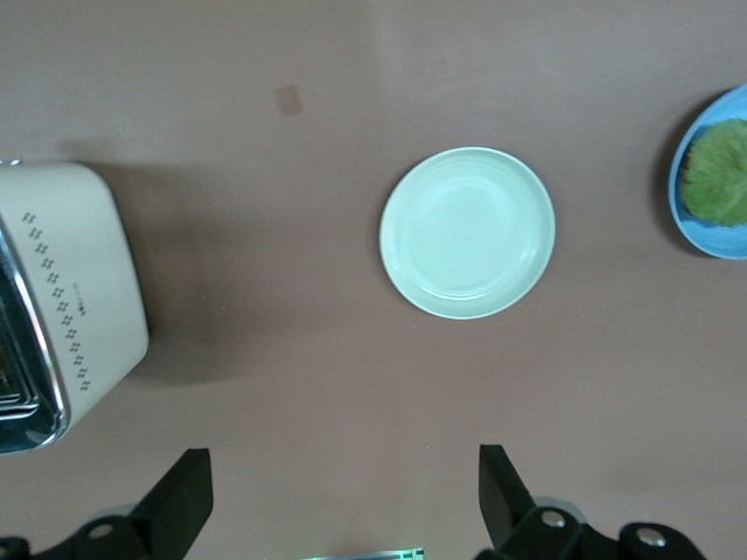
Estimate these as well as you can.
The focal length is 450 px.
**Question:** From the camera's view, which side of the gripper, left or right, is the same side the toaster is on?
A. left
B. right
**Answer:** A

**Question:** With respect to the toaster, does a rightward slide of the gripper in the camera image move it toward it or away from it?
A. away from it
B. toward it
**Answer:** A

